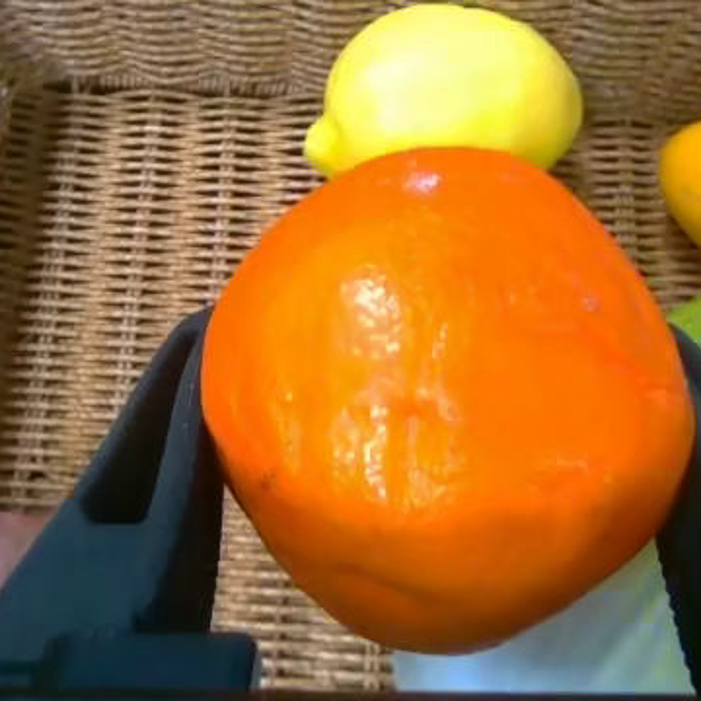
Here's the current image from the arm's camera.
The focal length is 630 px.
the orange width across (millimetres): 63
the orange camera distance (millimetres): 73
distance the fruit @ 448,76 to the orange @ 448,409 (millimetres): 135
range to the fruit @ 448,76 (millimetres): 177
